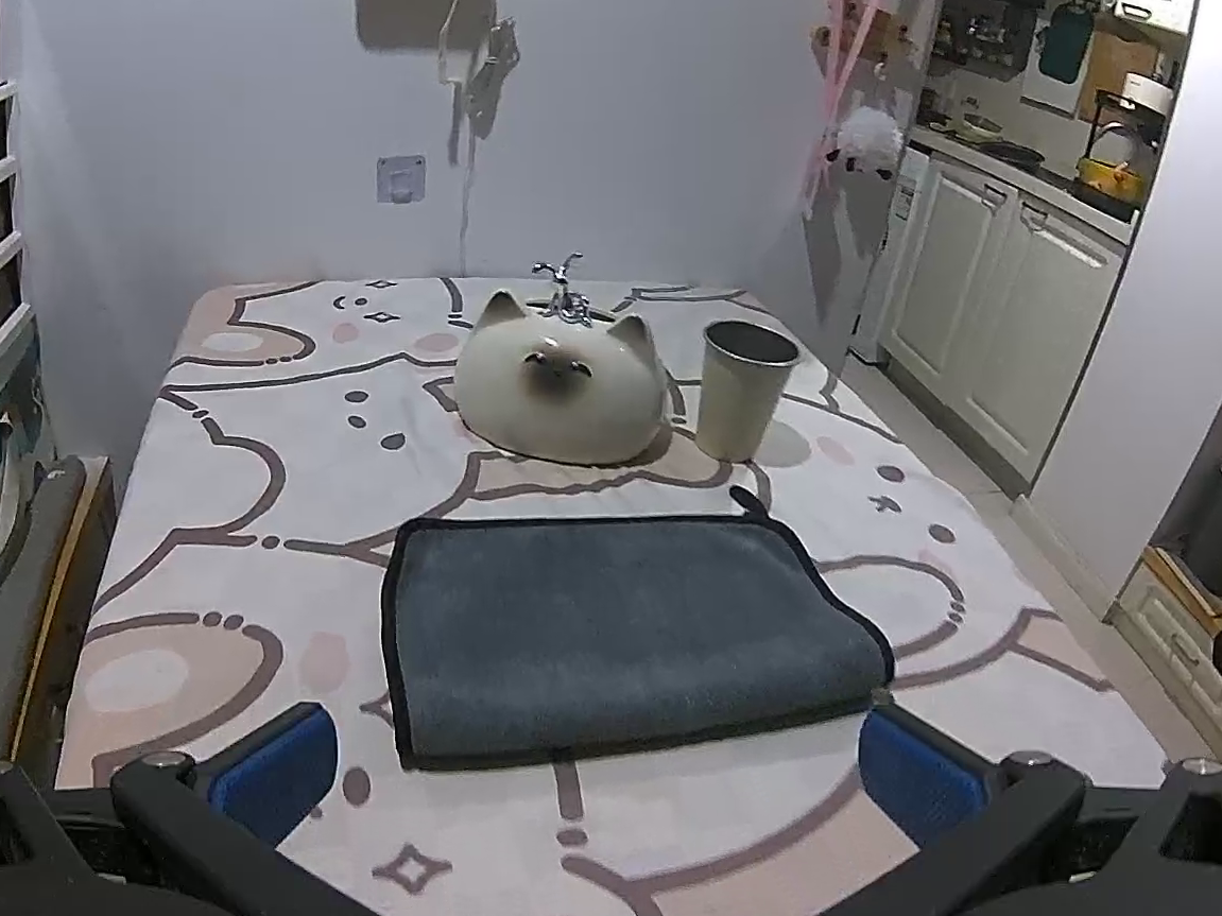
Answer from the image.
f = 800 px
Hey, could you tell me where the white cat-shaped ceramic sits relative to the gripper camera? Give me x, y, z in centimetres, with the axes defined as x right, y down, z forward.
(-3.6, -10.8, 60.4)
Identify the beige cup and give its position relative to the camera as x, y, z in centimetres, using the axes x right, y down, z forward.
(12.1, -13.0, 61.1)
